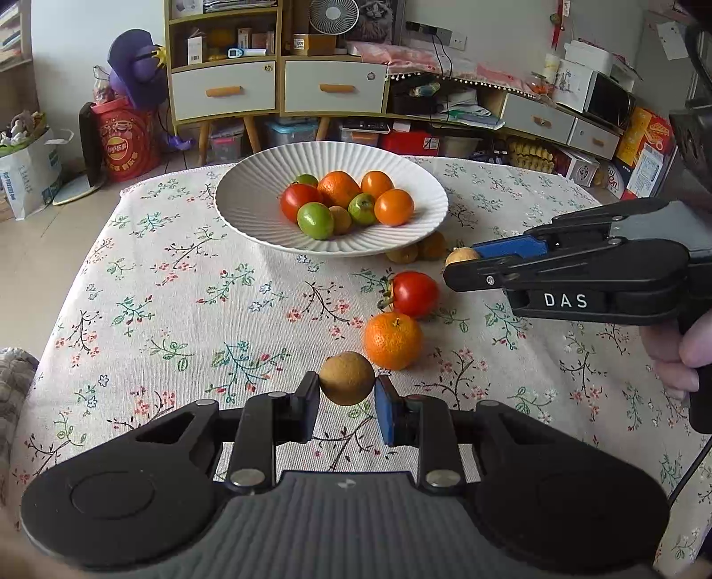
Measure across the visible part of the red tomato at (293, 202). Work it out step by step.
Physical size: about 3.6 cm
Endpoints: (282, 212), (315, 186)
Size in pixels = sqrt((315 - 282)^2 + (212 - 186)^2) = 42 px
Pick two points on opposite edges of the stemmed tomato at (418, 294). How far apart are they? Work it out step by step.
Physical size: about 3.5 cm
Endpoints: (388, 287), (438, 300)
Size in pixels = sqrt((438 - 388)^2 + (300 - 287)^2) = 52 px
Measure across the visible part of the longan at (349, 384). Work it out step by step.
Physical size: about 2.3 cm
Endpoints: (338, 354), (356, 403)
Size in pixels = sqrt((356 - 338)^2 + (403 - 354)^2) = 52 px
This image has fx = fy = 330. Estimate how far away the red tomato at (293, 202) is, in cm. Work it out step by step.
Depth = focal length * physical size / size in pixels = 330 * 3.6 / 42 = 28.3 cm
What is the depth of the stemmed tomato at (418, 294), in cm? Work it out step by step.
Depth = focal length * physical size / size in pixels = 330 * 3.5 / 52 = 22.2 cm
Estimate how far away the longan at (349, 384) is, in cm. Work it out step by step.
Depth = focal length * physical size / size in pixels = 330 * 2.3 / 52 = 14.6 cm
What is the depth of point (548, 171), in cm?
138.9
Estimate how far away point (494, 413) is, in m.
0.088
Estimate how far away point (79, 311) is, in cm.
21.3
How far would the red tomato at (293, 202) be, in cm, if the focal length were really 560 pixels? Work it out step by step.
Depth = focal length * physical size / size in pixels = 560 * 3.6 / 42 = 48.0 cm
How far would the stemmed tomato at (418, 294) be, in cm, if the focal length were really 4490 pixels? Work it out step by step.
Depth = focal length * physical size / size in pixels = 4490 * 3.5 / 52 = 302.2 cm
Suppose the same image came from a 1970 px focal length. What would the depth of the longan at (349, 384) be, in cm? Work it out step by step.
Depth = focal length * physical size / size in pixels = 1970 * 2.3 / 52 = 87.1 cm
